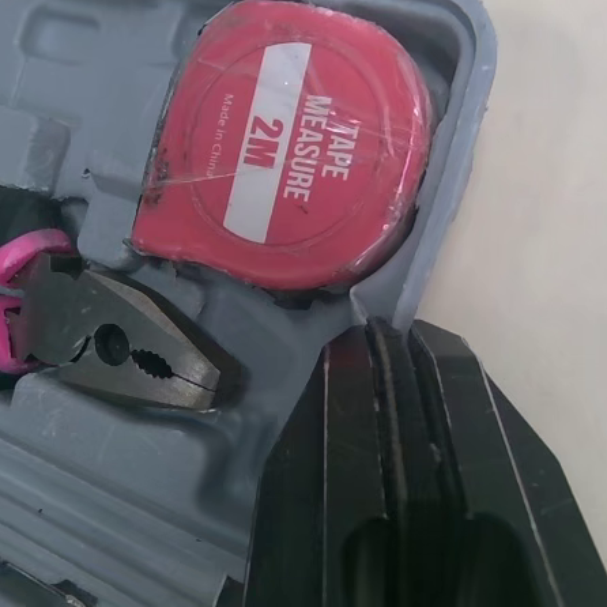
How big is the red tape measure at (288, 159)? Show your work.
Physical span ≈ 4.9 cm
Endpoints: (253, 283), (331, 10)
Span in pixels = sqrt((331 - 253)^2 + (283 - 10)^2) = 284 px
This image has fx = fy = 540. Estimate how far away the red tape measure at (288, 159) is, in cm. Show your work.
Depth = focal length * physical span / span in pixels = 540 * 4.9 / 284 = 9.3 cm
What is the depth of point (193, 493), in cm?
10.0
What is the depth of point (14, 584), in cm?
11.1
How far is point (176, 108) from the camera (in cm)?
9.9
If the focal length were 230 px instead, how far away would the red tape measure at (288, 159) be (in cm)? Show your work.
Depth = focal length * physical span / span in pixels = 230 * 4.9 / 284 = 4.0 cm
